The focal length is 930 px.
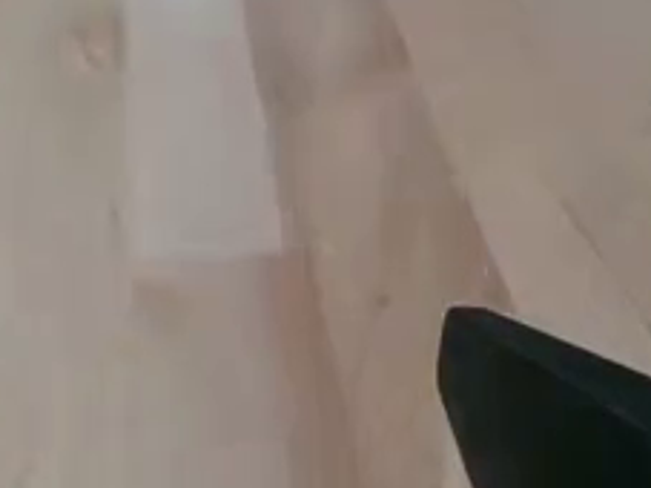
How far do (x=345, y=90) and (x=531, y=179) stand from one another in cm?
6.2

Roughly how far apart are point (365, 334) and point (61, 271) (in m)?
0.079

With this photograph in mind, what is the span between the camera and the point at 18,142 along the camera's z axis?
0.272 meters

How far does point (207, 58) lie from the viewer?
1.006ft

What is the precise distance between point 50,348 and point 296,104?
11.6cm

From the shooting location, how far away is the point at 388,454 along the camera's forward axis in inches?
8.38

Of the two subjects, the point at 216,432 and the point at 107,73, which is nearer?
the point at 216,432

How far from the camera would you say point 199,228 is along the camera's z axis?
0.834 ft

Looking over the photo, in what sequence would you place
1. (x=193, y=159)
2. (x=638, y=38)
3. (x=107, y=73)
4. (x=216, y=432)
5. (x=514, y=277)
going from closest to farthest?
(x=216, y=432)
(x=514, y=277)
(x=193, y=159)
(x=107, y=73)
(x=638, y=38)

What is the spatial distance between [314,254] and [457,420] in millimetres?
143

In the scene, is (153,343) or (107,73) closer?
(153,343)

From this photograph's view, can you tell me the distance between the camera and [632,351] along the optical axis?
0.784ft

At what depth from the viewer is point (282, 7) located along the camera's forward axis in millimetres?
331

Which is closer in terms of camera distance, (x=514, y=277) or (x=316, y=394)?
(x=316, y=394)

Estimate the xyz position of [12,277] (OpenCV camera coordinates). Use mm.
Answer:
(-82, 9, 236)

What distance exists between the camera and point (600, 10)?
33.9 centimetres

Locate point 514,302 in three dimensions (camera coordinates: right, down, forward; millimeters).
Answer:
(44, 14, 246)

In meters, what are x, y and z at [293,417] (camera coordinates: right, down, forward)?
(-0.008, 0.039, 0.216)

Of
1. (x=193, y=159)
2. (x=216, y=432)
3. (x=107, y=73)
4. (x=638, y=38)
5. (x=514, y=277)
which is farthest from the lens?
(x=638, y=38)

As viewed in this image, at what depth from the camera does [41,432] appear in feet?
0.676

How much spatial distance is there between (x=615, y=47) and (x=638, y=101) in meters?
0.028

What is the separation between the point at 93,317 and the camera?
0.229 metres

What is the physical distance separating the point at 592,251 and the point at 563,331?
0.030m
